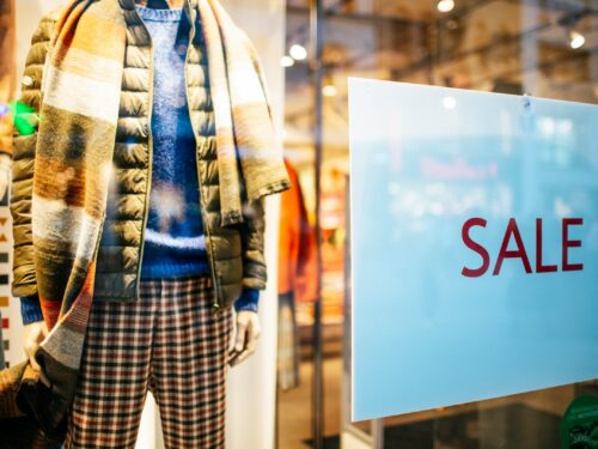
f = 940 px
> How far is the blue knit sweater from where the picture was taken?
About 2.09 metres
> How far away does pixel (79, 2) sit from the point where this was shot?
About 2.05 metres
> Would you say pixel (542, 192) or the jacket zipper at (199, 181) is farther from the camera?
Pixel (542, 192)
> Estimate the distance between the camera and the mannequin hand at (244, 337).
About 2.20 metres
> Say the depth of pixel (50, 176).
About 2.00 metres
> What distance is pixel (31, 304) from the camera at?
About 2.02 metres
